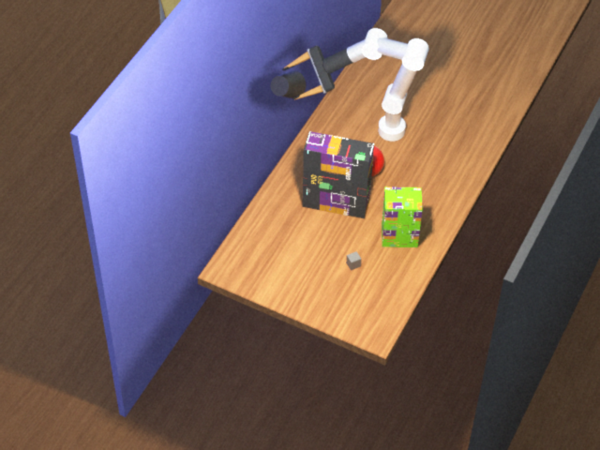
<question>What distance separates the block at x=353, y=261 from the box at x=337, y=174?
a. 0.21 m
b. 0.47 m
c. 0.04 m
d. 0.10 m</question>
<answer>a</answer>
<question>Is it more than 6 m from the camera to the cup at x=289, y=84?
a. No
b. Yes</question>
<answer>a</answer>
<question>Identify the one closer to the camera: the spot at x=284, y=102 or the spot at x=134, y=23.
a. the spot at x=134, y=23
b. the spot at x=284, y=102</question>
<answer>b</answer>
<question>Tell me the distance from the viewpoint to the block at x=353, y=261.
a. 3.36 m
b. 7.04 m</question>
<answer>a</answer>
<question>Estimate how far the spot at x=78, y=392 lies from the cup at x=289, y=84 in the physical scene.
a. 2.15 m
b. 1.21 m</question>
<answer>b</answer>
